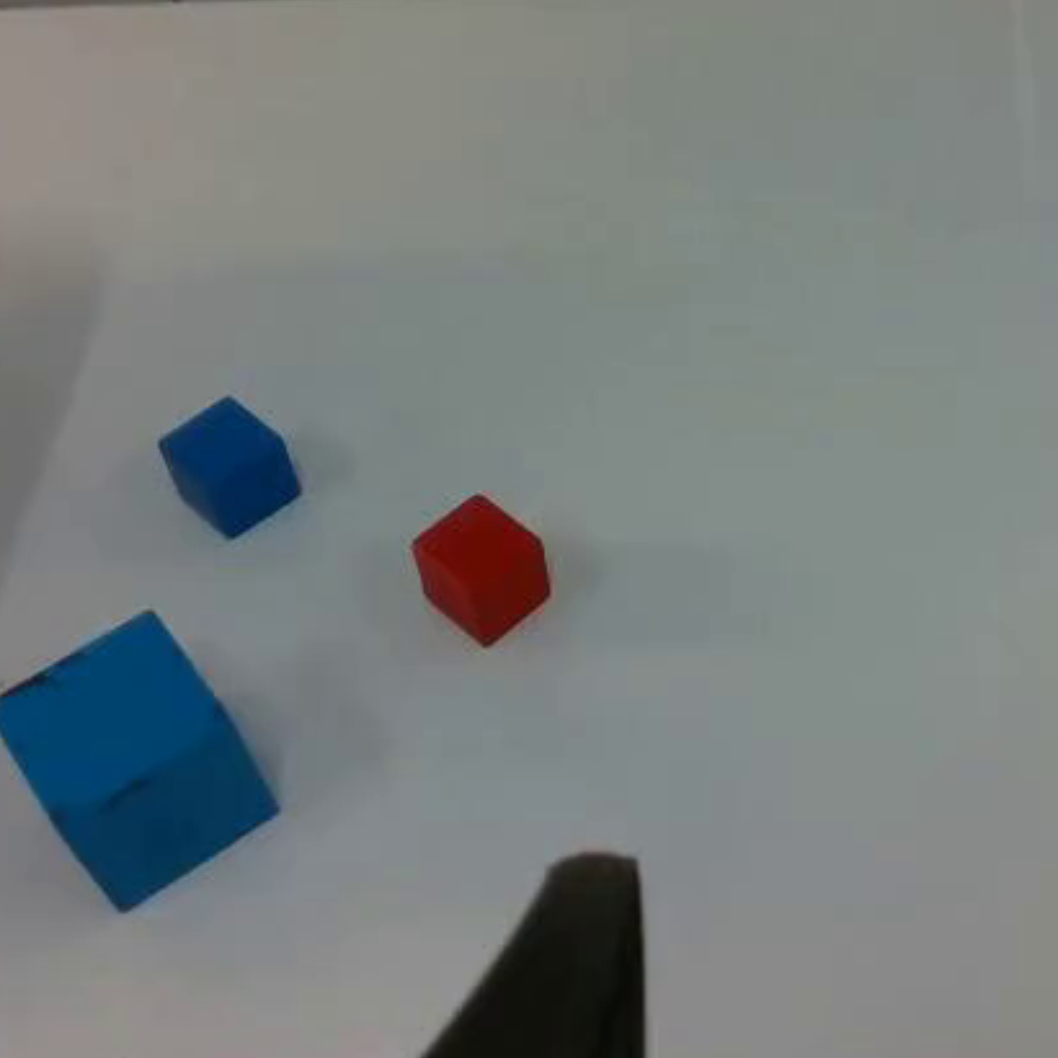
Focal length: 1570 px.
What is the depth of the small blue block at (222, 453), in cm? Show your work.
Physical size ≈ 3.9 cm
Edge pixels: (198, 416), (264, 518)
Size in pixels = √((264 - 198)² + (518 - 416)²) = 121 px
Distance = focal length · physical size / size in pixels = 1570 · 3.9 / 121 = 50.6 cm
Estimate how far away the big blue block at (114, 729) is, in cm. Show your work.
Physical size ≈ 6.7 cm
Edge pixels: (68, 655), (199, 863)
Size in pixels = √((199 - 68)² + (863 - 655)²) = 246 px
Distance = focal length · physical size / size in pixels = 1570 · 6.7 / 246 = 42.8 cm
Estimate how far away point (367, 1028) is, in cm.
40.8
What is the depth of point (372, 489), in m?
0.530
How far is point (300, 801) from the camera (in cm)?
45.3
